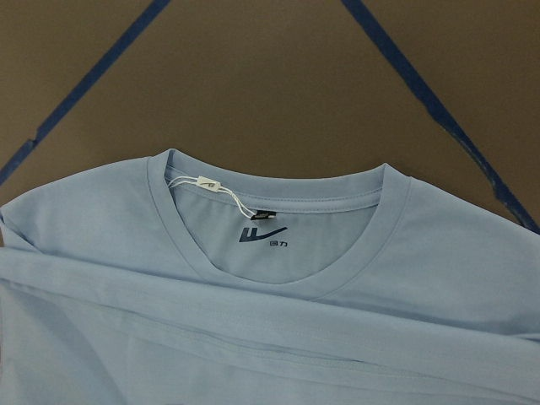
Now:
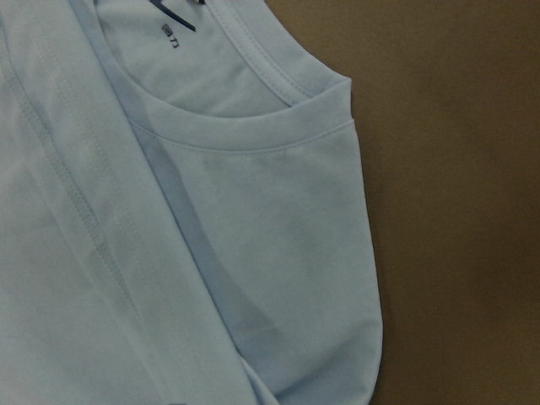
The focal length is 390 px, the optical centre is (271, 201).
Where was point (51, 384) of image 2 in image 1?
out of view
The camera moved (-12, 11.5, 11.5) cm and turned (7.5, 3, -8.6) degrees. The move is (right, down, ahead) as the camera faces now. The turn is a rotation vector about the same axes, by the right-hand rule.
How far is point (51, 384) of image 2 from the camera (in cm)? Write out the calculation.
In image 1: out of view, so can't triangulate
Depth: about 21.0 cm
